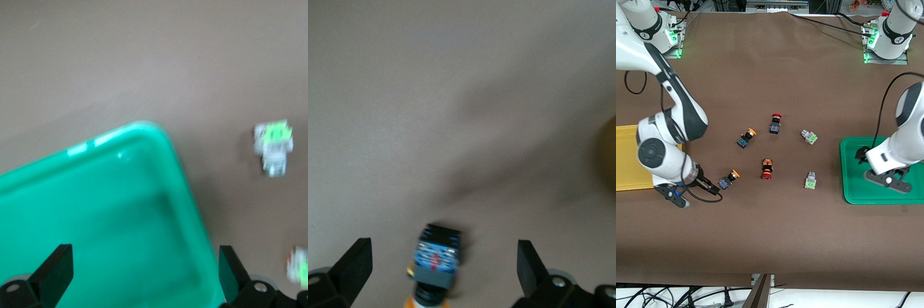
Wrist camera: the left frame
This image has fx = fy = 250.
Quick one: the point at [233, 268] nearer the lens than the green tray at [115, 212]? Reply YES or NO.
YES.
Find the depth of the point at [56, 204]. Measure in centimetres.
The point at [56, 204] sits about 32.8 centimetres away.
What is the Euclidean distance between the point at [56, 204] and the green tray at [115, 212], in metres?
It's about 0.077 metres.
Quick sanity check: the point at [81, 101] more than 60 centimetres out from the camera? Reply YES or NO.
NO.
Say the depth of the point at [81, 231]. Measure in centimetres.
Looks like 33.5 centimetres.
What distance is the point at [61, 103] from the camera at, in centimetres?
31.1 centimetres.
